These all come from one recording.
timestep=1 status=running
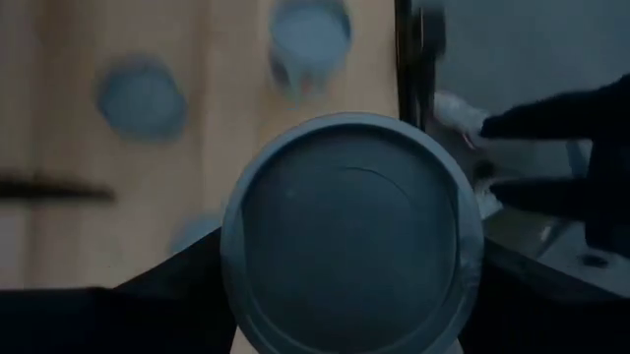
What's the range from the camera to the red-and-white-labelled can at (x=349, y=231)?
93 mm.

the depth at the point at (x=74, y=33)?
284 mm.

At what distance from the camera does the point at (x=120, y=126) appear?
259 mm.

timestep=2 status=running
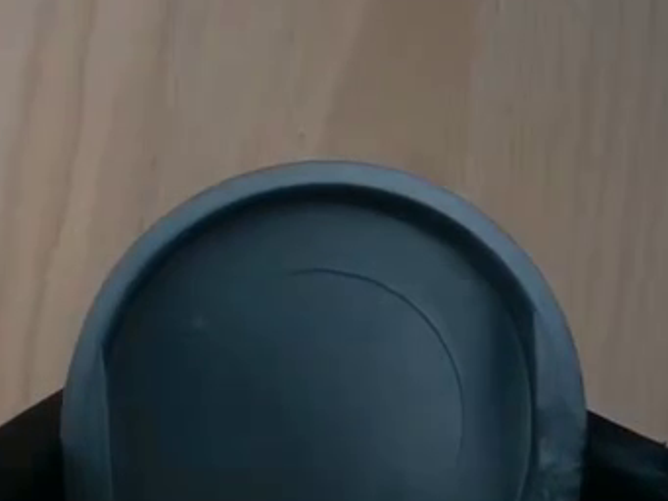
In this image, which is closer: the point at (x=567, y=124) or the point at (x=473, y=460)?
The point at (x=473, y=460).

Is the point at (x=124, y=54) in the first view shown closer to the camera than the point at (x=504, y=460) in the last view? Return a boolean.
False

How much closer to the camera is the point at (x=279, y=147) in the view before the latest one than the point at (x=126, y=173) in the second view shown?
215 mm.

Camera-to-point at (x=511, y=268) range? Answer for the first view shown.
70 mm.

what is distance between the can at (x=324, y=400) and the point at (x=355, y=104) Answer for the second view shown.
250 mm.

